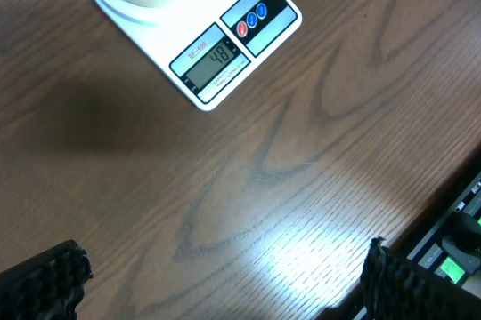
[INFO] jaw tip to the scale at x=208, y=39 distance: 10.1 inches
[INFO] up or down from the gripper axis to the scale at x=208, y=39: up
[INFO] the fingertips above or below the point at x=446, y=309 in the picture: above
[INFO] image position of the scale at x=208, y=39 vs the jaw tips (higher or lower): higher
